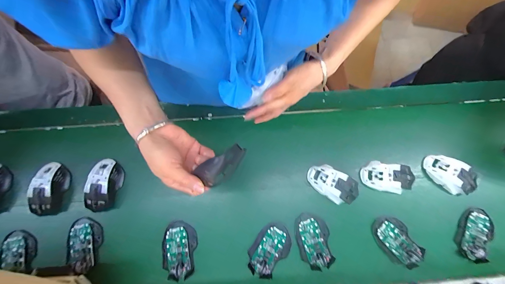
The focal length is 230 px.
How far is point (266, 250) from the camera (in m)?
0.49
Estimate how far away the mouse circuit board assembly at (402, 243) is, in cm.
50.9
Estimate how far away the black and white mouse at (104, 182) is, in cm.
52.3
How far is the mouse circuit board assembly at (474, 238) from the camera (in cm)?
51.6
